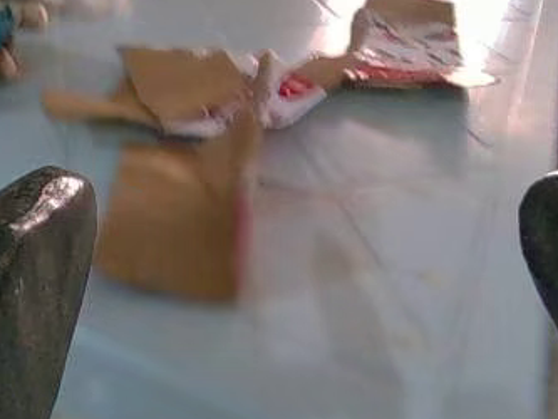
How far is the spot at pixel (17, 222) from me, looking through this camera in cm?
The image puts the spot at pixel (17, 222) at a depth of 7.7 centimetres.

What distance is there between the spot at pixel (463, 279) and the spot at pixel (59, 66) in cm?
Taking depth into account, the spot at pixel (463, 279) and the spot at pixel (59, 66) are 23.3 centimetres apart.

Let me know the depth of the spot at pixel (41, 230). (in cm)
From where the picture was taken, the spot at pixel (41, 230) is about 7.9 centimetres away.

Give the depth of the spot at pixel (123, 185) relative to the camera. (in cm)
The depth of the spot at pixel (123, 185) is 24.3 centimetres.

